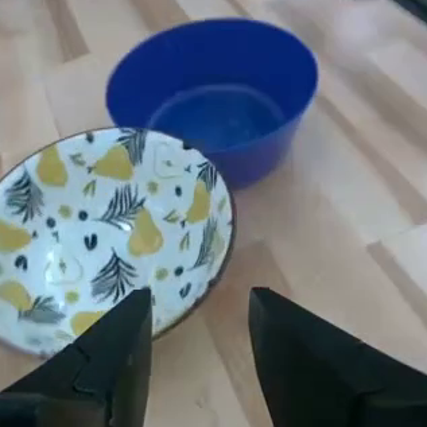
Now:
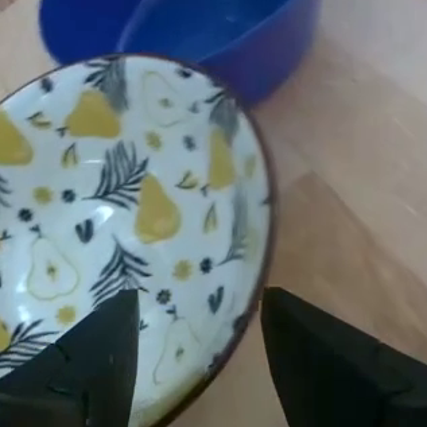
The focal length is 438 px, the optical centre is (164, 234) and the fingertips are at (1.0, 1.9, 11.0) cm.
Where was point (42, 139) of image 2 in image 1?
[75, 172]
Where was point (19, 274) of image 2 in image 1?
[40, 263]
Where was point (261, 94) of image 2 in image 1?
[242, 184]
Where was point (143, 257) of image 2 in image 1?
[132, 265]
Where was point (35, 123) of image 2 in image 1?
[75, 160]
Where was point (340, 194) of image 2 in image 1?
[276, 260]
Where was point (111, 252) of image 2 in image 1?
[108, 258]
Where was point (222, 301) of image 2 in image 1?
[188, 293]
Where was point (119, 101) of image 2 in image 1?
[136, 157]
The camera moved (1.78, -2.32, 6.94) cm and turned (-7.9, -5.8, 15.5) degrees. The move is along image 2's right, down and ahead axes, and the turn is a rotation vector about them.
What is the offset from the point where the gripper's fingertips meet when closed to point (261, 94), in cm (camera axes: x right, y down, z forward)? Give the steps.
Match in image 1: (242, 184)
Lens distortion: small
Without the rotation = (242, 184) rotated by (7.9, 5.8, -15.5) degrees = (266, 94)
Disparity in x = 266 - 261 = 5 px, too small to triangulate
Estimated depth ≈ 17.2 cm
Right of the camera = (x - centre x) × depth / focal length = (261 - 164) × 17.2 / 438 = 3.8 cm
Down from the camera = (y - centre y) × depth / focal length = (94 - 234) × 17.2 / 438 = -5.5 cm
Offset = (right, down, depth) - fingertips = (3.8, -5.5, 17.2) - (1.0, 1.9, 11.0) = (2.8, -7.4, 6.2) cm
Is that point where the fingertips would close? no
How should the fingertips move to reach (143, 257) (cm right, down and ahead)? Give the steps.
Match in image 1: (132, 265)
Lens distortion: small
Without the rotation = (132, 265) rotated by (7.9, 5.8, -15.5) degrees = (177, 207)
Disparity in y = 207 - 257 = -50 px
Pixels from centre = 207 - 234 = -27 px
Depth = (focal length × move down - pixels from centre × move ahead) / disparity = (438 × (-2.32) - (-27) × 6.94) / (-50) = (-1016.16 - (-187.38)) / (-50) = -828.78 / (-50) = 16.6 cm
Right of the camera = (x - centre x) × depth / focal length = (143 - 164) × 16.6 / 438 = -0.8 cm
Down from the camera = (y - centre y) × depth / focal length = (257 - 234) × 16.6 / 438 = 0.9 cm
Offset = (right, down, depth) - fingertips = (-0.8, 0.9, 16.6) - (1.0, 1.9, 11.0) = (-1.8, -1.0, 5.6) cm
Is that point where the fingertips would close? no
